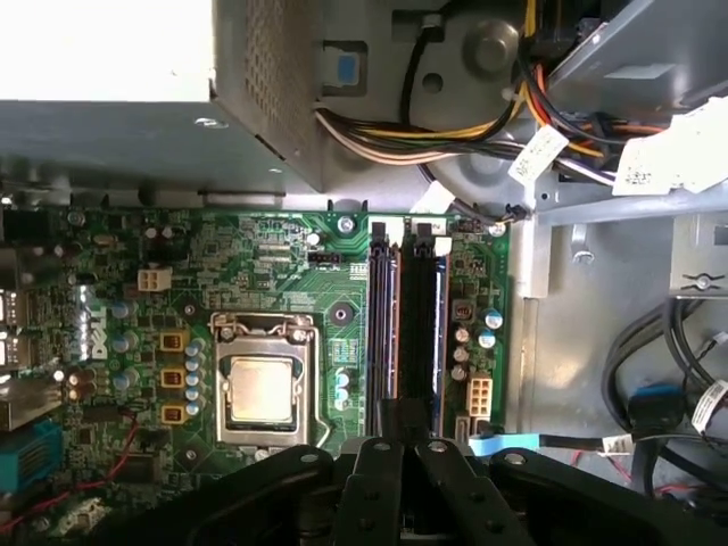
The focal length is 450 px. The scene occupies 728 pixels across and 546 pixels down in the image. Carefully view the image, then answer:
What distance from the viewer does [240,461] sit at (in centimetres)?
22.7

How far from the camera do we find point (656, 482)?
0.751 ft

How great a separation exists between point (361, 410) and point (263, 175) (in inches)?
4.89

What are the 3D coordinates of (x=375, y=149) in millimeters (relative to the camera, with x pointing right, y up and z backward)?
(5, 59, -206)

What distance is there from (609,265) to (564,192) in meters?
0.05

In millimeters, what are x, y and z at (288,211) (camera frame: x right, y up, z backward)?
(-37, 32, -216)

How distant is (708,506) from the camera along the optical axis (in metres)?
0.22

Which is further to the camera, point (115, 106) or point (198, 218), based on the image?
point (198, 218)

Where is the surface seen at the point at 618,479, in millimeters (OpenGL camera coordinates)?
(133, -106, -233)

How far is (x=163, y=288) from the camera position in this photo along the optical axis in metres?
0.21

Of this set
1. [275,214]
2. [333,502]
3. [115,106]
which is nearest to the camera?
[115,106]

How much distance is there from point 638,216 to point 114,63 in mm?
140

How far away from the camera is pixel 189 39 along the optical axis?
0.07 meters

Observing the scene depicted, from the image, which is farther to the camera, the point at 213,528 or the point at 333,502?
the point at 333,502

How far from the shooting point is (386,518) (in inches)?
3.12

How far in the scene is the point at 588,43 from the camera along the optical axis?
0.462ft

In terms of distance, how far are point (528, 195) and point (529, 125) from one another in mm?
33

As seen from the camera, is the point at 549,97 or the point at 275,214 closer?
the point at 549,97

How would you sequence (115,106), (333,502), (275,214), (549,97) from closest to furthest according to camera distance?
1. (115,106)
2. (333,502)
3. (549,97)
4. (275,214)

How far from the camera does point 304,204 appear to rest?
0.22 metres

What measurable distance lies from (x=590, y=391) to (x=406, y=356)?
11.0 cm

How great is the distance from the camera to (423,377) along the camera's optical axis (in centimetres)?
20.2

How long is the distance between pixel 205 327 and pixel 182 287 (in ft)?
0.07
